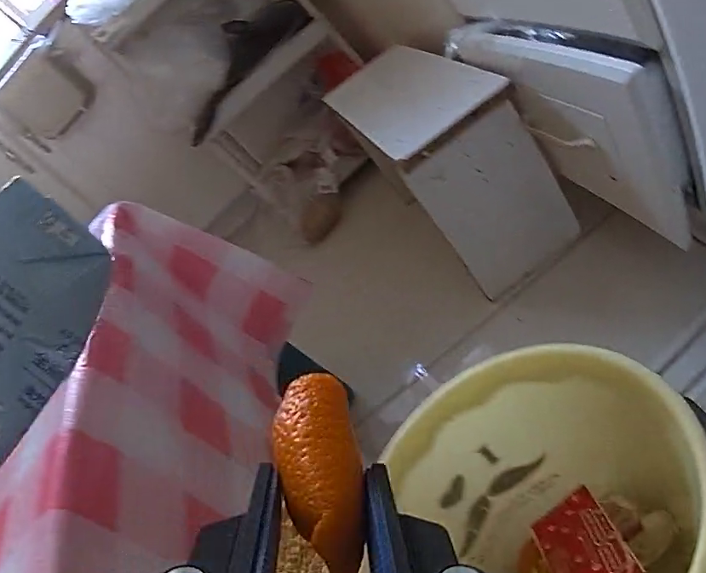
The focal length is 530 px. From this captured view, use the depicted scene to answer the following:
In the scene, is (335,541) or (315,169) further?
(315,169)

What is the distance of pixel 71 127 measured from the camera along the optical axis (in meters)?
1.105

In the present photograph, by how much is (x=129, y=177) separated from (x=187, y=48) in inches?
17.12

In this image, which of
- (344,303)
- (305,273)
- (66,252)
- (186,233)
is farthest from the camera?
(305,273)

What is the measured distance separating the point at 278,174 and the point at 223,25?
0.364 meters

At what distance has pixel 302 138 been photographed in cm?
116.1

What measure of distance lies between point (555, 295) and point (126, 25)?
2.800ft

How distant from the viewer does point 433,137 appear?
1.850ft

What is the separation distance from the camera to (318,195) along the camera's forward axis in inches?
43.68

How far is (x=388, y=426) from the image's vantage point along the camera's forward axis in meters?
0.704

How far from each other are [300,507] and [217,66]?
0.989 meters

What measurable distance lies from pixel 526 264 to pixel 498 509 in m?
0.394

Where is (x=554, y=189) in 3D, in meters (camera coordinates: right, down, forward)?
(0.265, -0.133, 0.651)

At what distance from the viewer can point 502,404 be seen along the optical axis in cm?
33.8

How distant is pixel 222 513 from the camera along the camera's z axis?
31.3 centimetres

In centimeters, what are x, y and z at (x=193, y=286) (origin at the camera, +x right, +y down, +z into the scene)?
(-17.3, -0.2, 55.5)

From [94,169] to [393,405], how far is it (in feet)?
3.141

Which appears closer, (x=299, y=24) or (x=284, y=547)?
(x=284, y=547)

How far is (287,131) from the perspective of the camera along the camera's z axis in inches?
47.76

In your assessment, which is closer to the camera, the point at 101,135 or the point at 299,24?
the point at 299,24

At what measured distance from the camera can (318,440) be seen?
10.7 centimetres

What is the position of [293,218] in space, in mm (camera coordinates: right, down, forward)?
(-126, -147, 1114)

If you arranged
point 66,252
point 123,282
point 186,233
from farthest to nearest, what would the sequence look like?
point 186,233 → point 123,282 → point 66,252
